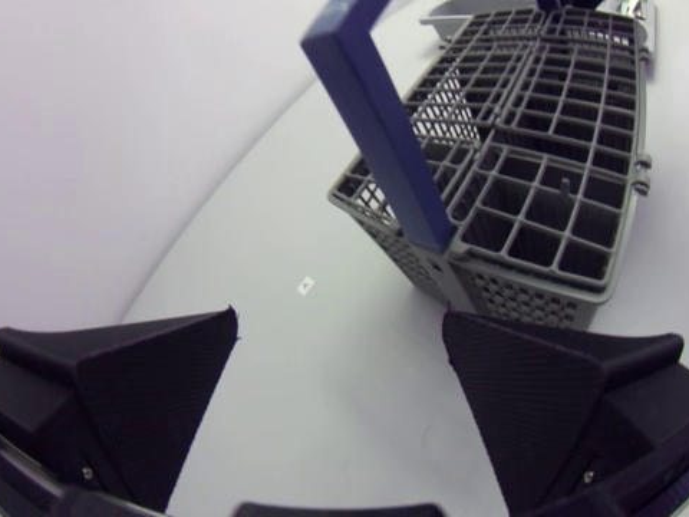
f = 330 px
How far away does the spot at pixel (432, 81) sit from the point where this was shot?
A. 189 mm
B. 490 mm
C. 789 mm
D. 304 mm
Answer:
A
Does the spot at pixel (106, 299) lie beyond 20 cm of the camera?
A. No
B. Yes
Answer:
B
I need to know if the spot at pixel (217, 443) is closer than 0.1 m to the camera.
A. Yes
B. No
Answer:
B
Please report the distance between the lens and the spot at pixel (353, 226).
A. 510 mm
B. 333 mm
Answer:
B
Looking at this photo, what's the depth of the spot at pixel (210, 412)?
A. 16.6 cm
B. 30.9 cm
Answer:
B
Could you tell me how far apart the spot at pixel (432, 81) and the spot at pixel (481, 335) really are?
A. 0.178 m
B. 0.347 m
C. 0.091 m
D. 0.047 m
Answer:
A
